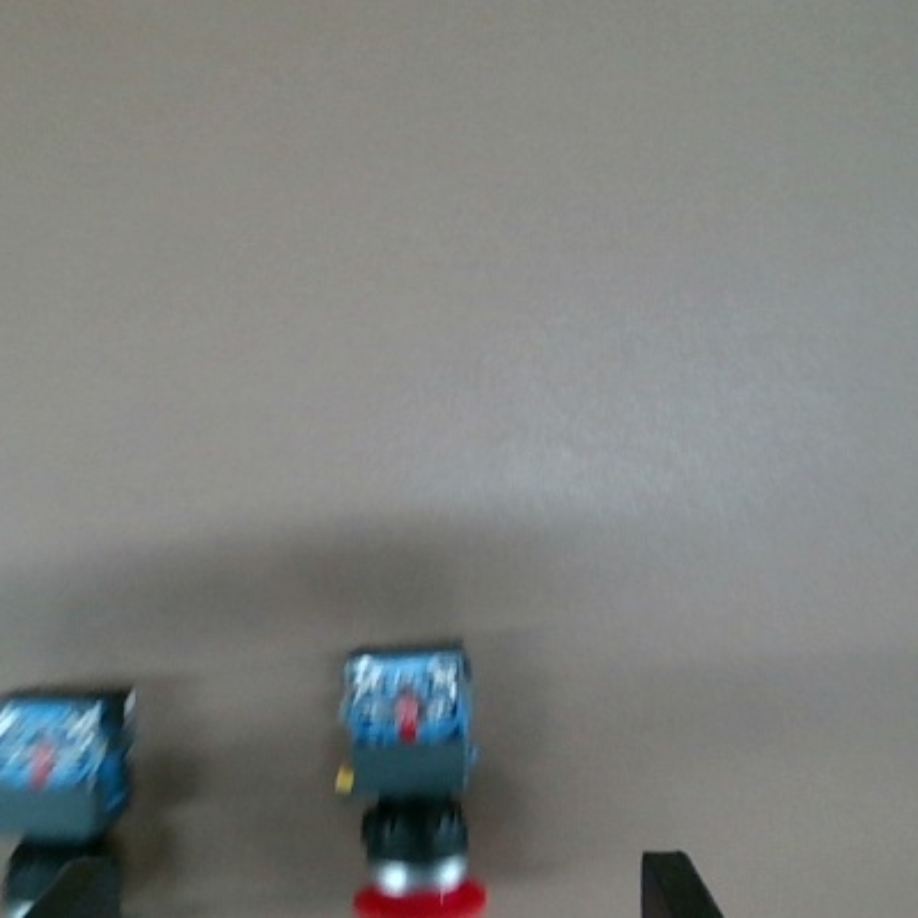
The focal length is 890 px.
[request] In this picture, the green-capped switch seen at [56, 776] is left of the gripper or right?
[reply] left
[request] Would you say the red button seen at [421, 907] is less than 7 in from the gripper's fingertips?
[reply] yes
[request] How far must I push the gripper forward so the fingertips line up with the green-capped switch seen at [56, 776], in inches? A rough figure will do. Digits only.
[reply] 3
